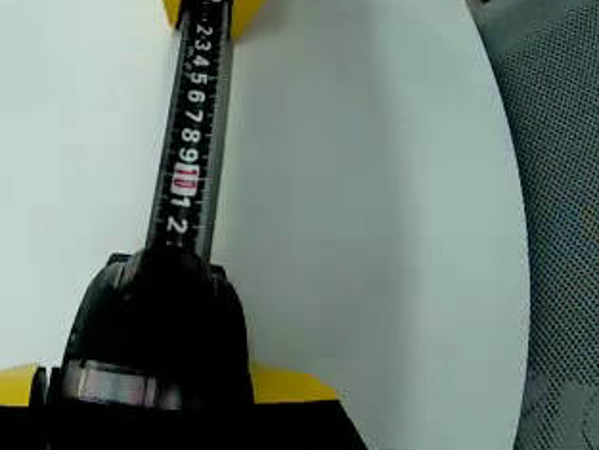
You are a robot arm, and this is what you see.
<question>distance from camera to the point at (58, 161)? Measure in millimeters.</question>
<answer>155 millimeters</answer>
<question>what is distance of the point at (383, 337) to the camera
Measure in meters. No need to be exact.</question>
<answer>0.19 meters</answer>
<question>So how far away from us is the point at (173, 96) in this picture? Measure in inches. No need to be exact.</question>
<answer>7 inches</answer>
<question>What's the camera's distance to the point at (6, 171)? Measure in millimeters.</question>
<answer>145 millimeters</answer>
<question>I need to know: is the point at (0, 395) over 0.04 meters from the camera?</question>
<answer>Yep</answer>
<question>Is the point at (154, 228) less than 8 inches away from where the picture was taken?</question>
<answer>Yep</answer>
